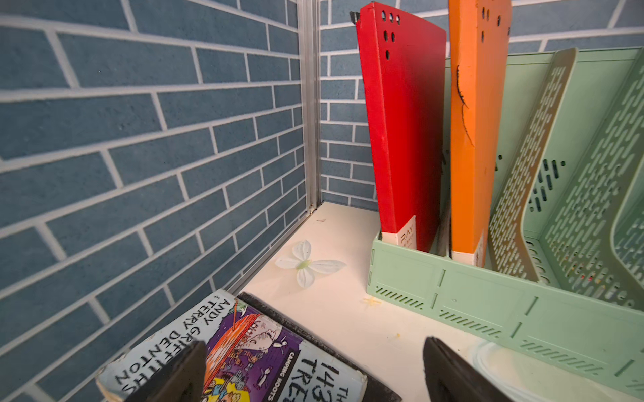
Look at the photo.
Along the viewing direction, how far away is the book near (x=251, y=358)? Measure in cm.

21.4 centimetres.

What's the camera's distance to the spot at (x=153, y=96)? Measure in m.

0.242 metres.

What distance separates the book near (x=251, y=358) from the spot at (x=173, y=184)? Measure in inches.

8.2 inches.

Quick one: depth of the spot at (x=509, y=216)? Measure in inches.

12.9 inches.

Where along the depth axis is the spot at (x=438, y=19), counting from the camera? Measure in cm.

36.3 centimetres.

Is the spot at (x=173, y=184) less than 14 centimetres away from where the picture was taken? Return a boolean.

False

